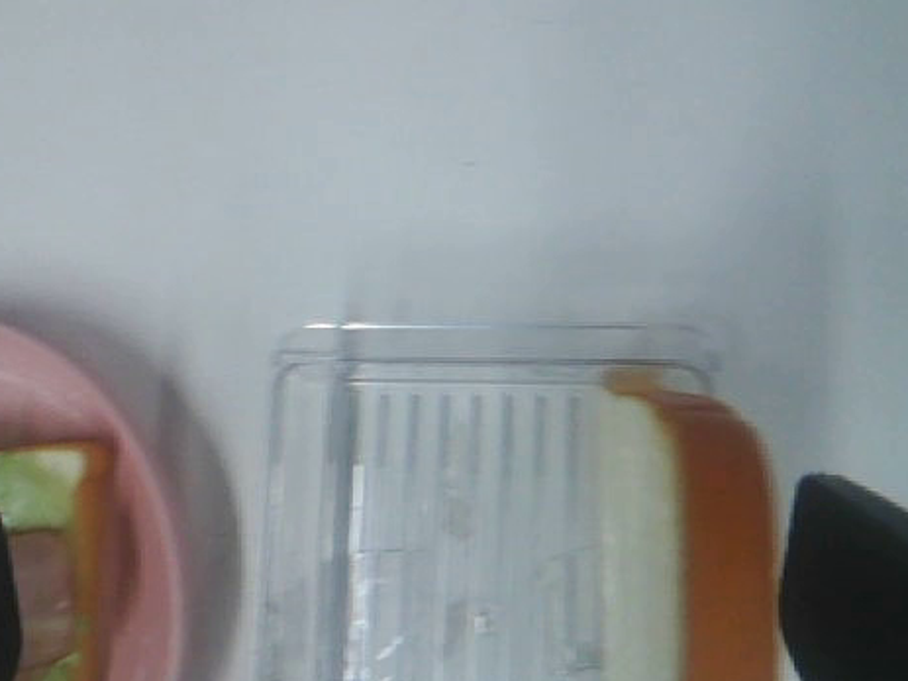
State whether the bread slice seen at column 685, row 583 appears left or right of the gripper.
Right, that's it.
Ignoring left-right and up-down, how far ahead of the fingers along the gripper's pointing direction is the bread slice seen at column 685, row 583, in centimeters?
6.4 centimeters or so.
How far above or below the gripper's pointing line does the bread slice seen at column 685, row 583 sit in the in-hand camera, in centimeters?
Offset is 5.1 centimeters down.
